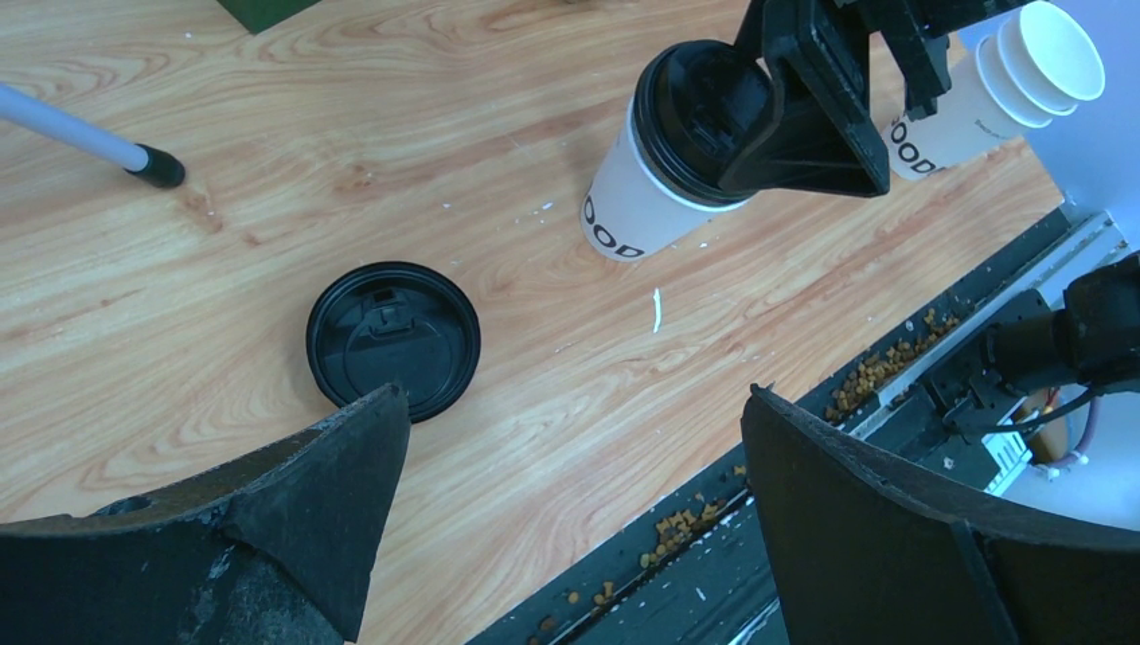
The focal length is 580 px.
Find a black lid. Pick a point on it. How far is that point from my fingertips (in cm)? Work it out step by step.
Where the fingertips would meet: pixel (574, 396), depth ≈ 14.9 cm
Black lid: pixel (393, 323), depth ≈ 32.8 cm
Ahead = object depth - fingertip depth = 32.8 - 14.9 = 17.9 cm
Right of the fingertips ≈ -10.4 cm
Down from the fingertips ≈ -2.0 cm
Straight-line distance = √(ahead² + right² + down²) = √(17.9² + (-10.4)² + (-2.0)²) = 20.8 cm
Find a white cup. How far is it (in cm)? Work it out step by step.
Pixel: (1023, 81)
Edge pixels: (963, 59), (1012, 138)
Span in the image = √((1012 - 963)² + (138 - 59)²) = 93 px
Physical span ≈ 7.5 cm
Depth = focal length · physical span / span in the image = 580 · 7.5 / 93 = 46.8 cm
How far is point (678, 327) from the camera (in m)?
0.42
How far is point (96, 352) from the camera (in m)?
0.29
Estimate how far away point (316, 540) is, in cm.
9.5
